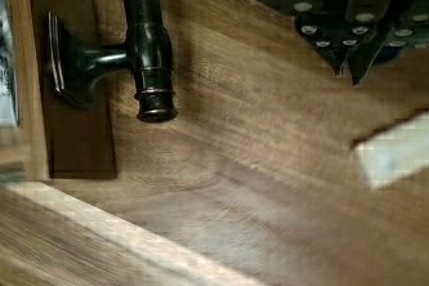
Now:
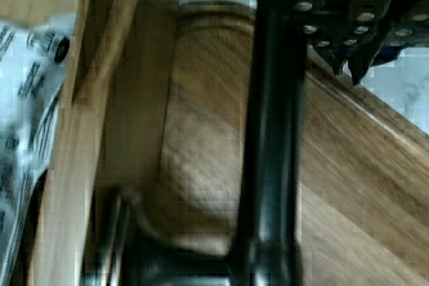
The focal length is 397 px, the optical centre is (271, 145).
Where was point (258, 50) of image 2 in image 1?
out of view
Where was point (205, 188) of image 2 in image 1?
hidden
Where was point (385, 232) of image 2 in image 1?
[259, 42]
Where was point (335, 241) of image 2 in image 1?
[227, 55]
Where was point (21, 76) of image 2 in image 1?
out of view
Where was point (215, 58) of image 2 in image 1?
out of view
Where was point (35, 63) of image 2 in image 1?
out of view
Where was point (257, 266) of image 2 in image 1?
[139, 39]
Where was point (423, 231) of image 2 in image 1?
[285, 35]
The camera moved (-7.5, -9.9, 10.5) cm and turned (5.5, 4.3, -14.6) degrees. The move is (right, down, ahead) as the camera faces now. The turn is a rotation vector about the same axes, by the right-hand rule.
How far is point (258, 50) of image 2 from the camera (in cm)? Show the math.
Match in image 1: out of view, so can't triangulate
Depth by eye ≈ 14.8 cm
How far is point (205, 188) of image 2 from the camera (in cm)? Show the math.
Match in image 1: hidden, so can't triangulate
Depth by eye ≈ 20.1 cm
